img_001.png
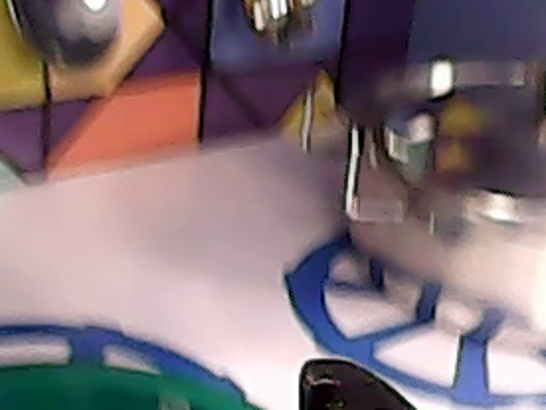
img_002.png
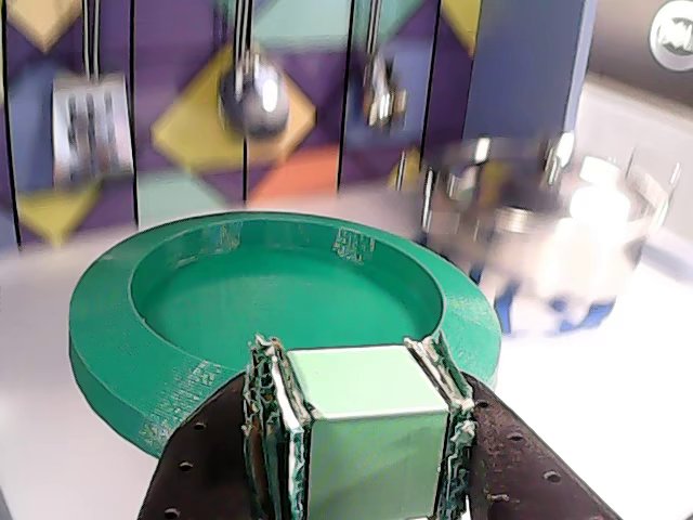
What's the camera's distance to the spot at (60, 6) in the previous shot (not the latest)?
0.347 metres
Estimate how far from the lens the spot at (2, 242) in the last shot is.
0.315 metres
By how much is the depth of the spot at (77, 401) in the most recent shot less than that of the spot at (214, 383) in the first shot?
0.092 metres
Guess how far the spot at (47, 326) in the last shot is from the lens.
0.274 metres
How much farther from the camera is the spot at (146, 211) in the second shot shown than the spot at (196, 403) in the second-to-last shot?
0.073 metres
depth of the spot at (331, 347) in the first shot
0.342 metres
